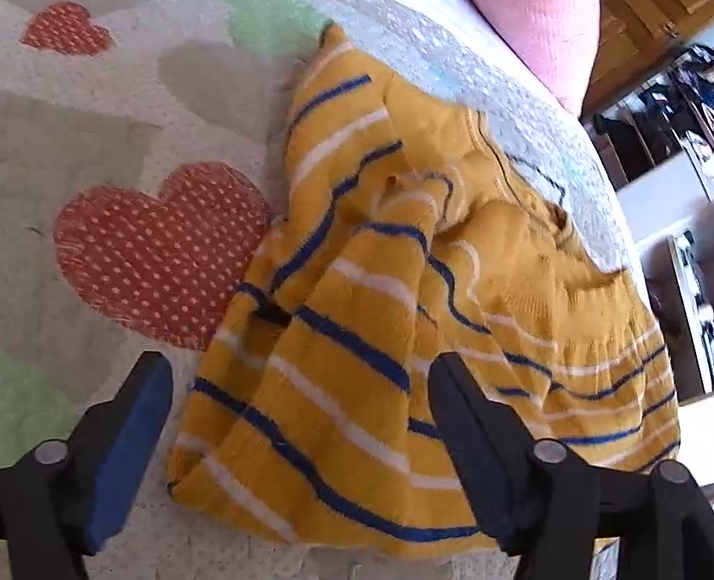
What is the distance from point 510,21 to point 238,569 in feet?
2.071

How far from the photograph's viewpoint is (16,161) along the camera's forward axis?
13.0 cm

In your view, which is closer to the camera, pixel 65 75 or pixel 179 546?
pixel 179 546

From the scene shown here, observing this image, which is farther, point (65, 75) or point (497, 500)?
point (65, 75)

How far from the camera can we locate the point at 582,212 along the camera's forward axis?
17.80 inches

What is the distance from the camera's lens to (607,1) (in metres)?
2.137

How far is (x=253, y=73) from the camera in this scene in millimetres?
224

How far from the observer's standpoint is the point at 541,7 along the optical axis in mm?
432

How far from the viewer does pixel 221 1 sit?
0.228 metres

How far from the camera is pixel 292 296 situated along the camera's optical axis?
16.7 cm

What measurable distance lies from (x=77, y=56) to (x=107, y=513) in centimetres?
19.1

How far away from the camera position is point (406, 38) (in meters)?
0.361

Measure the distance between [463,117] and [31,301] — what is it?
29.3cm

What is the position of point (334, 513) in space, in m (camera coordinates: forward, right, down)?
(0.127, -0.005, 0.068)

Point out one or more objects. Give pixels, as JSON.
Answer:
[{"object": "yellow striped sweater", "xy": [424, 319]}]

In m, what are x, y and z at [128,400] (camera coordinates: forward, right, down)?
(0.084, -0.046, 0.024)

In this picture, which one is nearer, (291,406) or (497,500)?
(497,500)

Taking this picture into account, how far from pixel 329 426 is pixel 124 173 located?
12.3 cm
